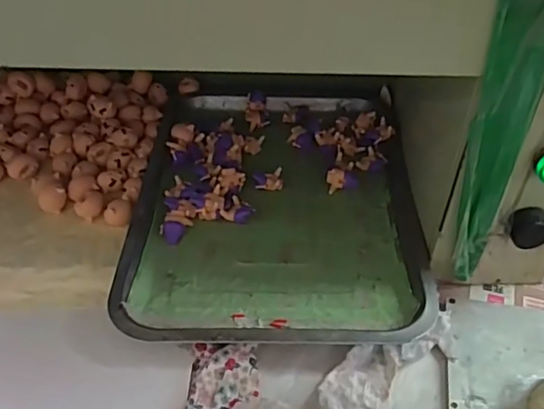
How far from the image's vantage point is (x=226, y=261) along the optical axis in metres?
0.49

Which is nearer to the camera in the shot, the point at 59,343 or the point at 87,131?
the point at 59,343

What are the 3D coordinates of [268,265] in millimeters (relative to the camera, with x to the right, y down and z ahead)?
(-3, 54, 486)

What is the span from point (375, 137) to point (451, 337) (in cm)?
24.1

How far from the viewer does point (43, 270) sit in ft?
1.59

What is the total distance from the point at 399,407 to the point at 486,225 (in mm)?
157

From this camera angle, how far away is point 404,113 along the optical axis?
61.7 centimetres

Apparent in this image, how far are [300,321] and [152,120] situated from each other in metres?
0.30

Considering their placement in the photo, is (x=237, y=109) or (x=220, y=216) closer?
(x=220, y=216)

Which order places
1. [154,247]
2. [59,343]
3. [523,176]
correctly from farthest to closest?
[154,247]
[59,343]
[523,176]

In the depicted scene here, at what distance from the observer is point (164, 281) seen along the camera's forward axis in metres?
0.47

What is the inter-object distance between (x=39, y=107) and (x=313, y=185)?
0.33 metres

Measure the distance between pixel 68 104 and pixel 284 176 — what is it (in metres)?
0.27

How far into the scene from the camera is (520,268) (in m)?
0.48

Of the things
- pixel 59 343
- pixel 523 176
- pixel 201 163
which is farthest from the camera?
pixel 201 163

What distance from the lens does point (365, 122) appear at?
1.983ft

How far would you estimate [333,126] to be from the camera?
61.3 cm

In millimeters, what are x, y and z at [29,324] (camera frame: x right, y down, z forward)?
(-201, 99, 454)

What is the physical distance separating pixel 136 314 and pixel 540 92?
0.34m

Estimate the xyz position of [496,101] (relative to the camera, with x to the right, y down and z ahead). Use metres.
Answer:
(0.143, -0.065, 0.352)

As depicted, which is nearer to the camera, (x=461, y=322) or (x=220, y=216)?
(x=461, y=322)

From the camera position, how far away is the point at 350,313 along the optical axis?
449 mm

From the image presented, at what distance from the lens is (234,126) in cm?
62.2
